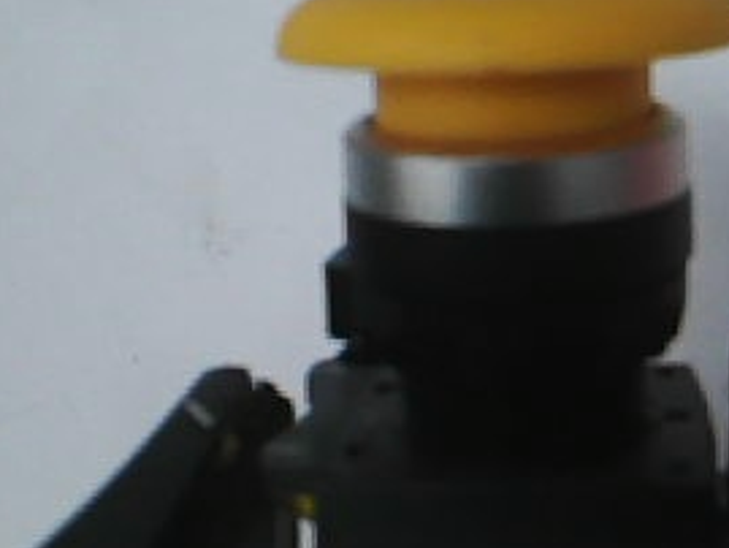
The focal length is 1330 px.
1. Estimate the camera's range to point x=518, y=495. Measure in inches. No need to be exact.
4 inches
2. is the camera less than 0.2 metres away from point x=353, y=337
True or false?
true
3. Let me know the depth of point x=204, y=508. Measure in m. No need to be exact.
0.09 metres
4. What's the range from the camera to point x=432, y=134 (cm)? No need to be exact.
10 centimetres
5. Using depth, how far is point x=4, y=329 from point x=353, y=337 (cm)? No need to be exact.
18 centimetres
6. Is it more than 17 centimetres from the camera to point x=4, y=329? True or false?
true
